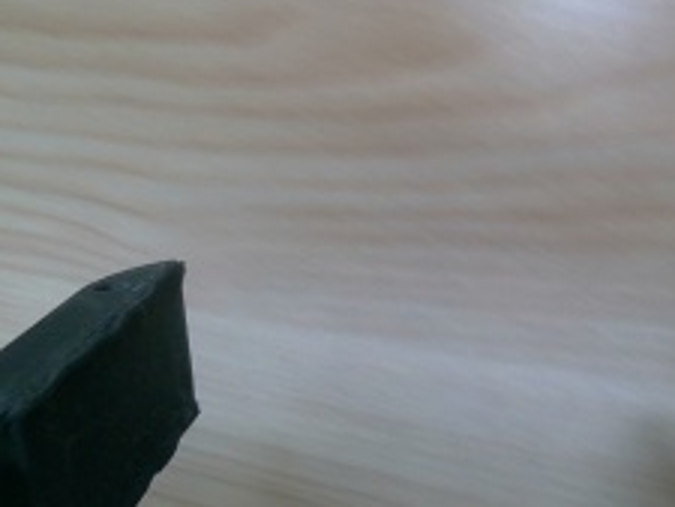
The point at (298,304) is how far from the camera? Round it.
Answer:
14 centimetres
How far apart, point to point, are the point at (595,13) and the point at (253,172)? Round it.
Answer:
10 centimetres
What's the front-to-back distance from the point at (502,367) to the point at (595,13), relative to the camera? Round it.
Answer:
4 centimetres
between the point at (301,70) and the point at (247,385) which is further from camera
Answer:
The point at (301,70)
